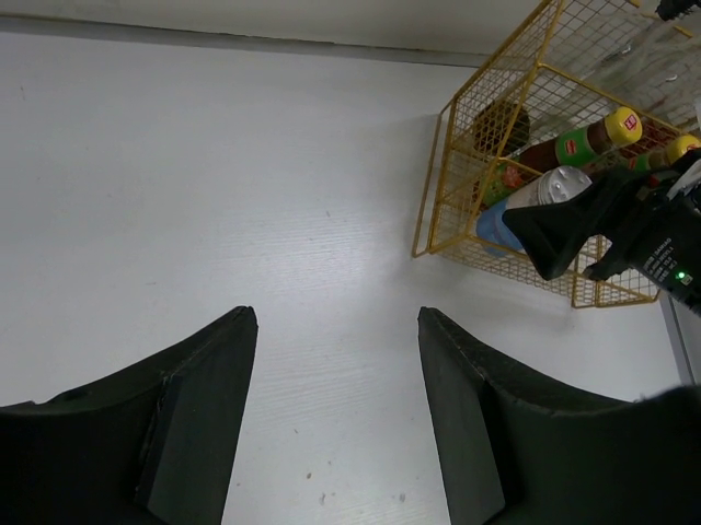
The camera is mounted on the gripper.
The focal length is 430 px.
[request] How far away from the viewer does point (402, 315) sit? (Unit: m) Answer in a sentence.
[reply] The distance from the camera to point (402, 315) is 0.506 m.
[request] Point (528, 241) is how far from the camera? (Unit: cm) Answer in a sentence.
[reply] The z-distance from the camera to point (528, 241) is 36.3 cm.
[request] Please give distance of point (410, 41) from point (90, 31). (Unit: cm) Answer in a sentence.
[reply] Between point (410, 41) and point (90, 31), the distance is 38.5 cm.
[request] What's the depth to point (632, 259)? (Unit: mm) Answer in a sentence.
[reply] From the lens, point (632, 259) is about 314 mm away.
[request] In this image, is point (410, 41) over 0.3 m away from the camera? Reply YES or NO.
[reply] YES
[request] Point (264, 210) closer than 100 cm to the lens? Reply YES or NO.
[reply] YES
